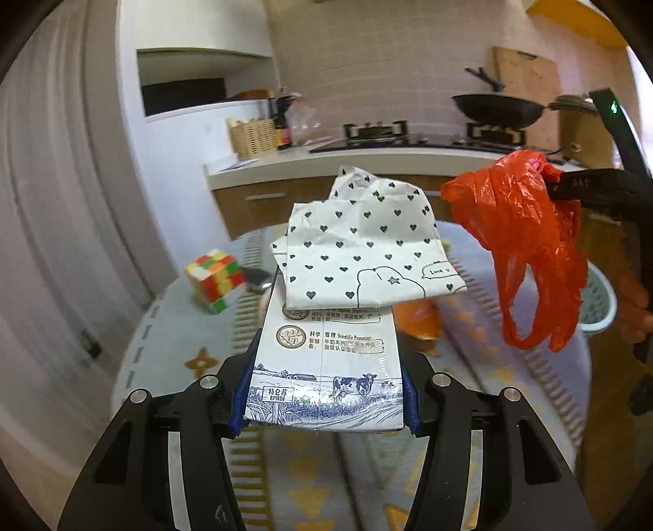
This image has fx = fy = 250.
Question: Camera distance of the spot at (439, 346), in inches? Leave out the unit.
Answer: 8.4

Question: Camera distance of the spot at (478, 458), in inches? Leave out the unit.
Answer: 4.6

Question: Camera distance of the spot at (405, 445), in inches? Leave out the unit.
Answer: 5.7

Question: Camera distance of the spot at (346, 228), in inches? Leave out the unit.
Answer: 4.4

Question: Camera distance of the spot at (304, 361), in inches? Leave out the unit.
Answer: 3.3

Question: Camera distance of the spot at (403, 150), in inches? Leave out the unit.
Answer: 19.9

